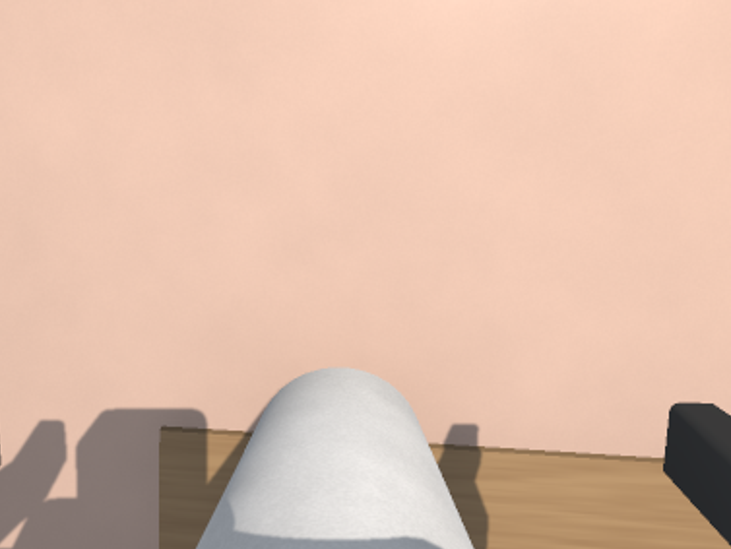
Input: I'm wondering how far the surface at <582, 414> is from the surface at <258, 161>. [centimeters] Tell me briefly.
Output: Around 11.7 cm.
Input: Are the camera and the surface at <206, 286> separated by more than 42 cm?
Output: no
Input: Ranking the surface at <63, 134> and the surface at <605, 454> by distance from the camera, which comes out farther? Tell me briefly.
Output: The surface at <605, 454> is further.
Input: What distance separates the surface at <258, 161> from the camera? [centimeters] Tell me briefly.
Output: It's 17.7 cm away.
